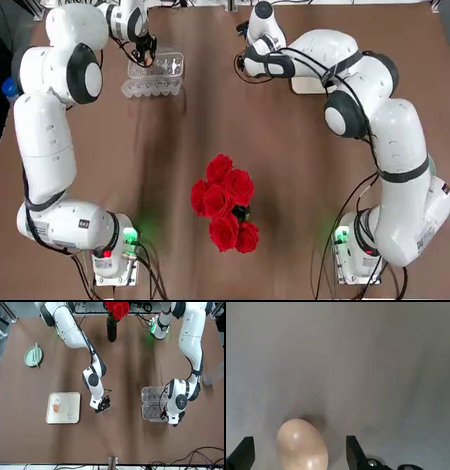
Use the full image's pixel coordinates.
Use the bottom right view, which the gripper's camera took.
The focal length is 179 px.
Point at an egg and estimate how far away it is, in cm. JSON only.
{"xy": [301, 451], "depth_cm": 14.3}
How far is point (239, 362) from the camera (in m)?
0.187
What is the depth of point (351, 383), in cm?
18.3
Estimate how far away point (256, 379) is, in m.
0.185
